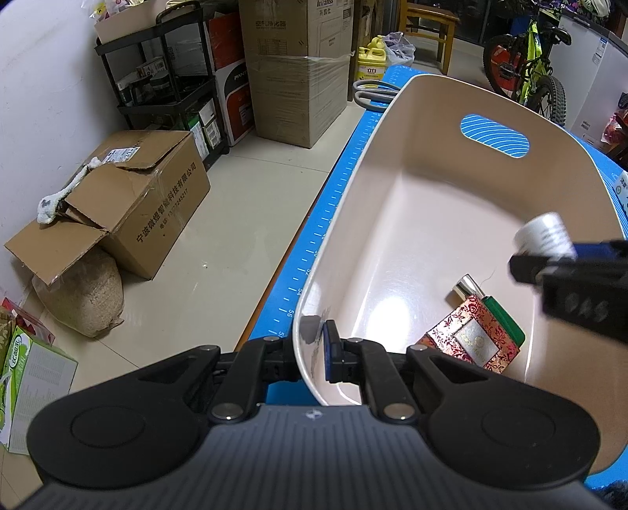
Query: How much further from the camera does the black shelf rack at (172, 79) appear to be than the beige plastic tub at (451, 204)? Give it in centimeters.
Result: 37.7
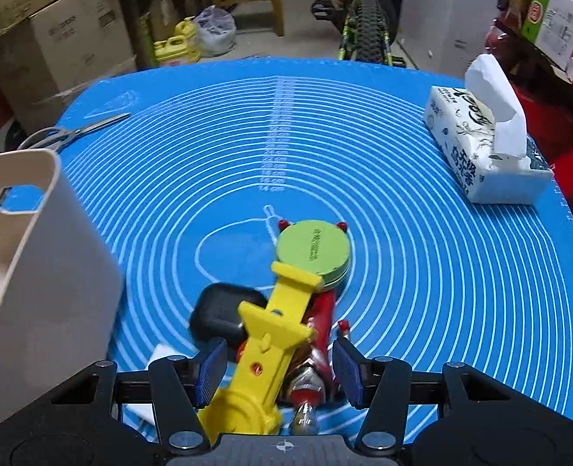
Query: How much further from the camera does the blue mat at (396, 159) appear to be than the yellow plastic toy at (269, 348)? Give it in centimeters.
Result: 14.3
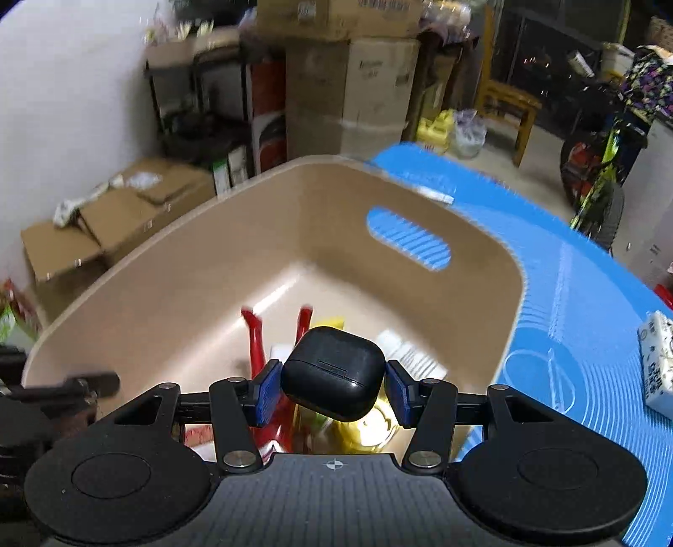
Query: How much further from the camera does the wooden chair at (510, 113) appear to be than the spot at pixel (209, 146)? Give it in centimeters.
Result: 71.9
